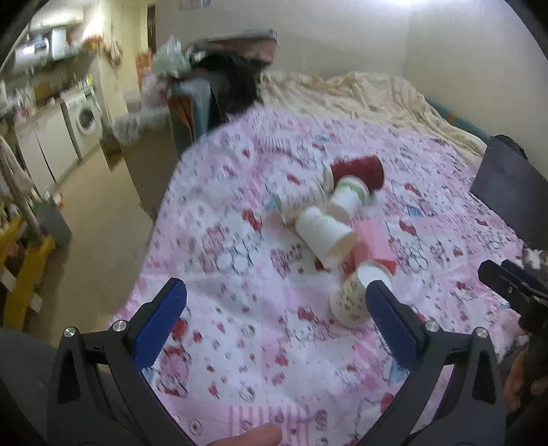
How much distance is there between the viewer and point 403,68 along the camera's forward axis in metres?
1.258

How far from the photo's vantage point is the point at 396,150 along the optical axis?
647mm

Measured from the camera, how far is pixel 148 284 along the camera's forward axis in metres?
0.280

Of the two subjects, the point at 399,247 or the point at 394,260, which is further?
the point at 399,247

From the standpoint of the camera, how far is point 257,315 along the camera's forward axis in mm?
254

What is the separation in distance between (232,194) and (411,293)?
14.77 inches

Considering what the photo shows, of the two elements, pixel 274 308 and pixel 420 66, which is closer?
pixel 274 308

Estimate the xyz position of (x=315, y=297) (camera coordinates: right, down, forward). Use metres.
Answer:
(0.057, 0.111, 0.285)

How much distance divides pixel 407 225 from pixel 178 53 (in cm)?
124.4

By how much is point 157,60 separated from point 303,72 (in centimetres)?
110.6

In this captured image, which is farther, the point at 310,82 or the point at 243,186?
the point at 310,82

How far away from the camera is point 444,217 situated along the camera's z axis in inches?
16.34

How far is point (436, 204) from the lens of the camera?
45.0 centimetres

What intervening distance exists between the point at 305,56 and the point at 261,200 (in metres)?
1.533

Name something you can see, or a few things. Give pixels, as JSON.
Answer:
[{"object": "washing machine", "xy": [86, 120]}]

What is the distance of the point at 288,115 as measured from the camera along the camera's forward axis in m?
0.851

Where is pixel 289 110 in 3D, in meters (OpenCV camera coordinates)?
(0.067, -0.529, 0.925)

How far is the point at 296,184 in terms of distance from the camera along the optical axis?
463mm
